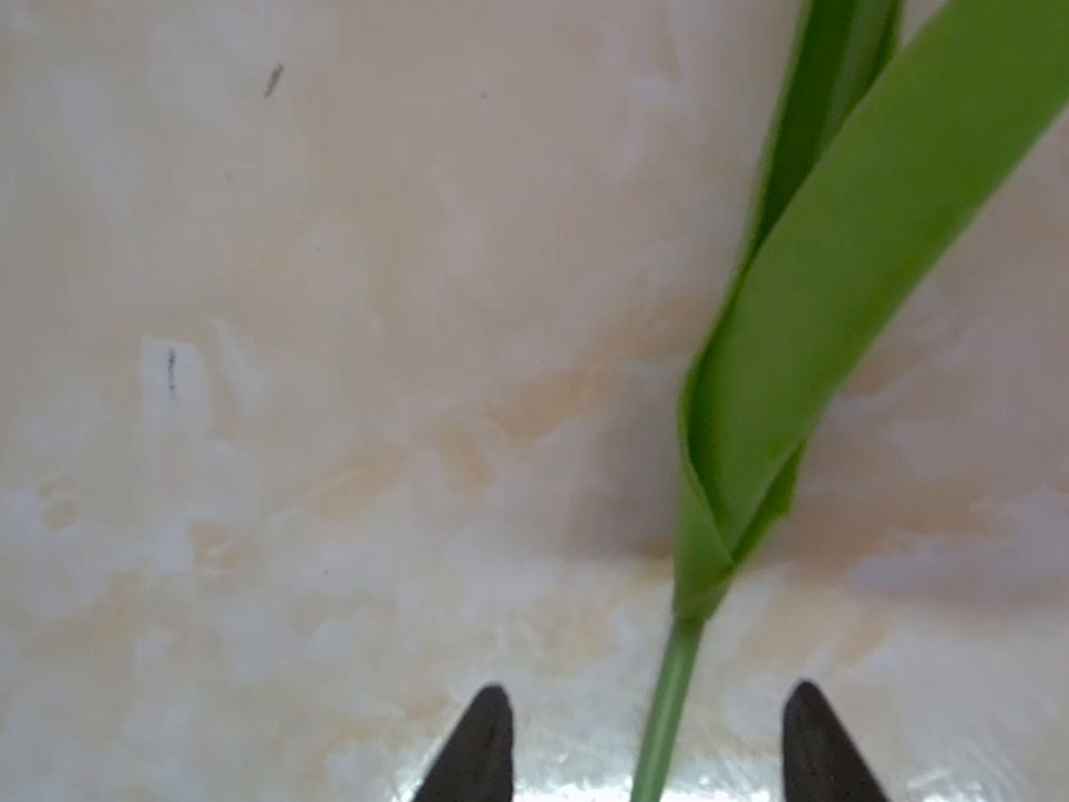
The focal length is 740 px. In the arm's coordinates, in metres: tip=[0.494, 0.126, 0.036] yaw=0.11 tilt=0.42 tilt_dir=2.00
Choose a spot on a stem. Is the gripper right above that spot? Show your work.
Stem: at (681, 649)
Going straight down, the gripper lands at: (653, 638)
Offset right in the image ≈ 0.005 m
Offset up in the image ≈ -0.002 m
Image right, in the arm's axes = (cos(yaw), sin(yaw)) = (cos(0.11), sin(0.11)) = (0.994, 0.110)
Image up, in the arm's axes = (-sin(yaw), cos(yaw)) = (-0.110, 0.994)
Move = offset right * image right + offset up * image up = 0.005 * (0.994, 0.110) + (-0.002) * (-0.110, 0.994) = (0.005, -0.001) m
New position = tip + move = (0.494, 0.126) + (0.005, -0.001) = (0.499, 0.125) m
Length of the move = sqrt(0.005^2 + (-0.001)^2) = 0.005 m
Lined up (within 0.02 m)? 0.005 < 0.02, so yes
